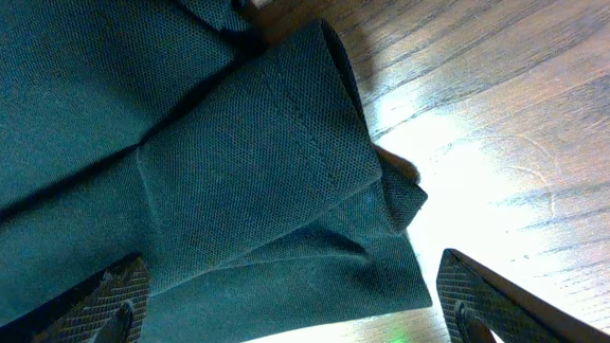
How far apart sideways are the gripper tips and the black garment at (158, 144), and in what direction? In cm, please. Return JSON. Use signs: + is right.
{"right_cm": -4.6}
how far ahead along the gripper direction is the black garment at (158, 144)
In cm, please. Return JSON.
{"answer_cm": 3.7}
